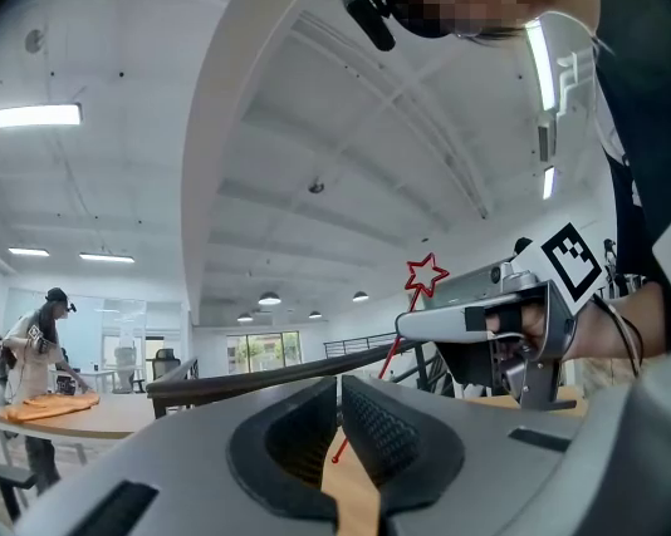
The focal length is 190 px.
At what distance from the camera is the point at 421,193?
3931 millimetres

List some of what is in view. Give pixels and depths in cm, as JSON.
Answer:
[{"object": "star", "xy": [425, 274], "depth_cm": 622.1}]

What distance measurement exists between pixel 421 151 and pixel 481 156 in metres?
1.19

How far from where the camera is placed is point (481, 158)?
2.72 m

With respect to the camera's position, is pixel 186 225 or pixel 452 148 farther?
pixel 452 148

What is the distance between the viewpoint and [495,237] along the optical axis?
14.500 ft

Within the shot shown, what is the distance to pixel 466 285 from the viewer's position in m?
5.79

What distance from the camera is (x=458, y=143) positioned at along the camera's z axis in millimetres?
2410

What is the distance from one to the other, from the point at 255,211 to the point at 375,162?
2477mm

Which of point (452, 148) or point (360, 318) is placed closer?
point (452, 148)

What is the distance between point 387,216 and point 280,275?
3829 mm

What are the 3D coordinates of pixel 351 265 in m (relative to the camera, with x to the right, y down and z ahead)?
(0.552, -0.090, 6.643)

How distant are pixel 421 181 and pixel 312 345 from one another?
645.2 centimetres

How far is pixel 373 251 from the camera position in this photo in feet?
20.39

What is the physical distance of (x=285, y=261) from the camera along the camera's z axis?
5604 mm

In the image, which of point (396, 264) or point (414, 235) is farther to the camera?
point (396, 264)

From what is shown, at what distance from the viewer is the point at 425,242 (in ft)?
19.92

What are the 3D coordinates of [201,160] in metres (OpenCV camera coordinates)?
(-0.829, -0.681, 0.965)
